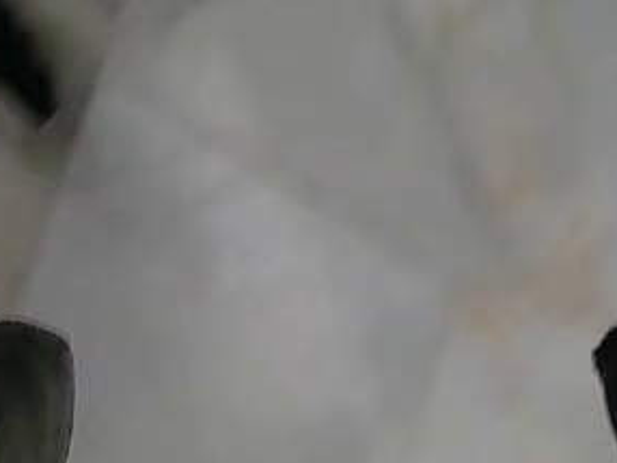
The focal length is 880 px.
**Question:** How far does the camera sit from point column 244, row 272, in cm? Roughly is fine. Don't use digits.
**Answer:** Sixty-four centimetres.

**Question:** How far does the camera sit from point column 300, row 362, in cm? Roughly is fine. Don't use digits.
**Answer:** Sixty-three centimetres.

**Question:** How far does the camera sit from point column 432, row 440, in cm? Roughly is fine. Don't use digits.
**Answer:** Sixty-two centimetres.

